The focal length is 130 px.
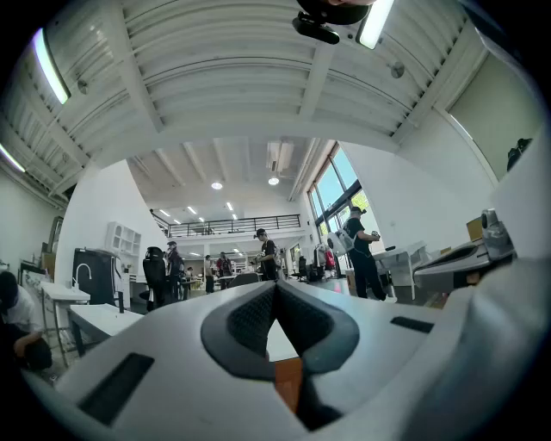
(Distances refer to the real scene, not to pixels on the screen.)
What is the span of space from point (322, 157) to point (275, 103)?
152.00 inches

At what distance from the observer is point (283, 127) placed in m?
1.387

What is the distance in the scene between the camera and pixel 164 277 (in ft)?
3.873

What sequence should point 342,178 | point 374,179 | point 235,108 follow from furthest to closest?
point 342,178 → point 374,179 → point 235,108

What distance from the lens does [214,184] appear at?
5908 millimetres

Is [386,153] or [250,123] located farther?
[386,153]

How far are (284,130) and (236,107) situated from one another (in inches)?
25.67

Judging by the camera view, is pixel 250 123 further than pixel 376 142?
No

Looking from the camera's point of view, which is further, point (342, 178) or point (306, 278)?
point (306, 278)

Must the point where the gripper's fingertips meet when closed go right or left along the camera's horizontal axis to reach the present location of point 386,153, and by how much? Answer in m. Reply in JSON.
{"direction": "right", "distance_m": 2.336}

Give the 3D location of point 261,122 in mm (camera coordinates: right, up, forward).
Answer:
(-161, 1132, 1322)

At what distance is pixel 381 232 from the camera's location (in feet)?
7.772

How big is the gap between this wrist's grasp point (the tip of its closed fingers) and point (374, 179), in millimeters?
3388

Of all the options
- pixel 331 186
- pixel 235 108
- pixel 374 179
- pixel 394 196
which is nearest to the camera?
pixel 235 108

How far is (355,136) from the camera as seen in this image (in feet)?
5.087

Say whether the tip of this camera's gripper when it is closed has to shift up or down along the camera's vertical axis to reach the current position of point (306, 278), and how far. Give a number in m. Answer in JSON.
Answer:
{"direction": "down", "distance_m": 2.529}

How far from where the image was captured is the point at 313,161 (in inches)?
195.39

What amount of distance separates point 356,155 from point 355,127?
5.412 ft

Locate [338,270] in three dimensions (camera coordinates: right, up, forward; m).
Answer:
(2.355, -1.932, 4.328)

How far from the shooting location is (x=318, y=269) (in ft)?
15.868

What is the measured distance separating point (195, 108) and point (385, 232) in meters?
3.841

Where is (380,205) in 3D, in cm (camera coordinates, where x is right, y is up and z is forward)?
(230.8, 29.0, 236.6)

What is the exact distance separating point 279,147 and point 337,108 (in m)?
3.680

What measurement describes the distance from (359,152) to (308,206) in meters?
3.797

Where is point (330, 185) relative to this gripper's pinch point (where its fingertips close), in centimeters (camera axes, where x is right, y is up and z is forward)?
(215.0, 135.1, 466.4)

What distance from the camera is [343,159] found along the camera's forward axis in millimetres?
3829

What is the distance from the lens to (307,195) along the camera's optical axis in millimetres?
6589
